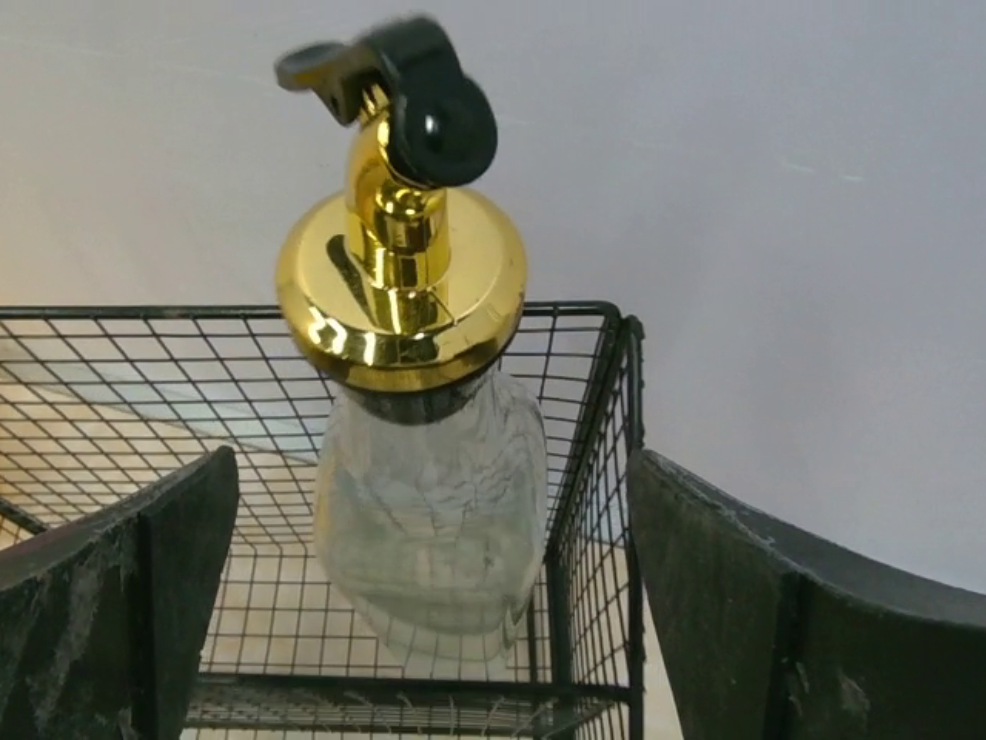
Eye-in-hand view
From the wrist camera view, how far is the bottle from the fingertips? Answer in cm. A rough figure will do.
About 7 centimetres.

